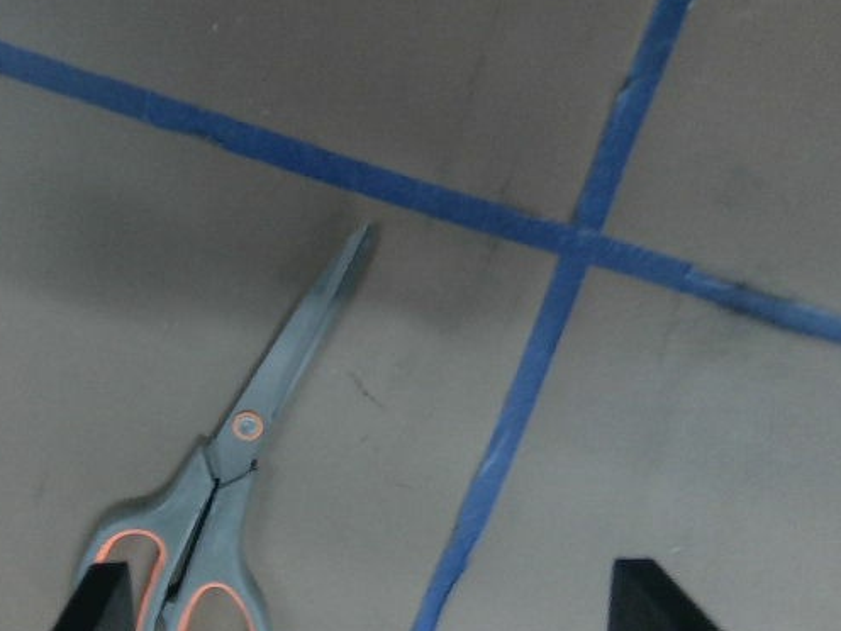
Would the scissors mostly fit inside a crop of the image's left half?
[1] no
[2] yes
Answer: 2
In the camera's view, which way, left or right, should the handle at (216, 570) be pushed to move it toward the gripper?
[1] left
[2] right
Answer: 2
